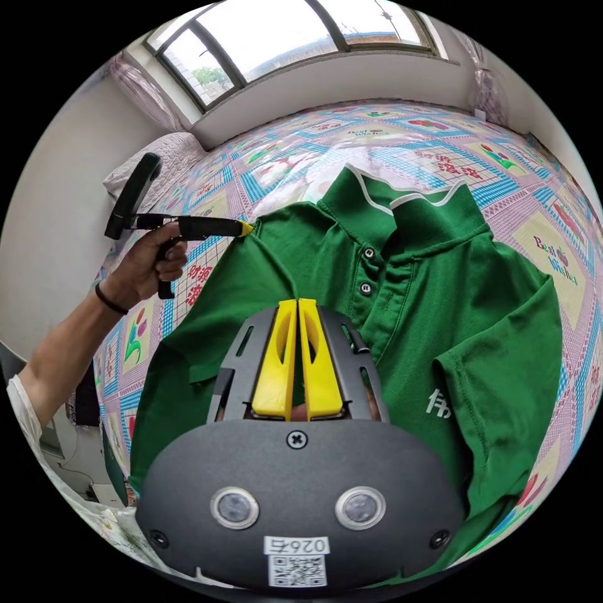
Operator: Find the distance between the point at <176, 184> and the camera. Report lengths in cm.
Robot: The point at <176, 184> has a depth from the camera of 132.2 centimeters.
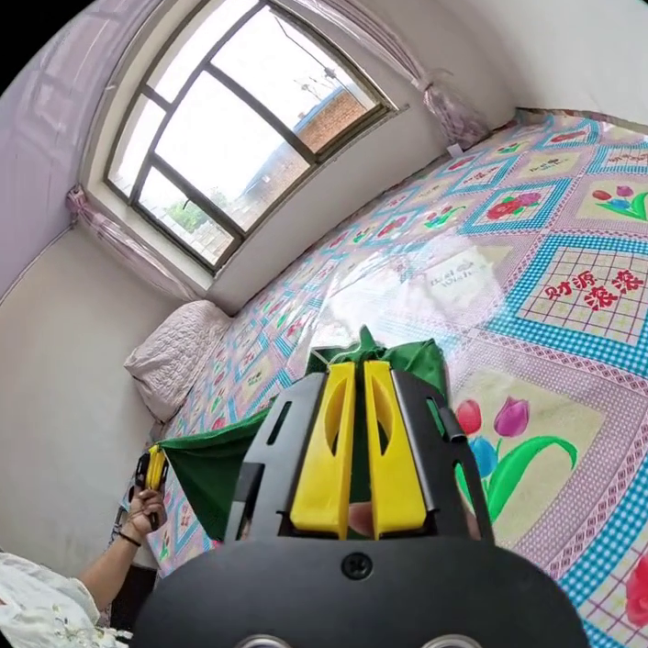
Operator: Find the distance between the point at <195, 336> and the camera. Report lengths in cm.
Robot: The point at <195, 336> has a depth from the camera of 287.8 centimeters.
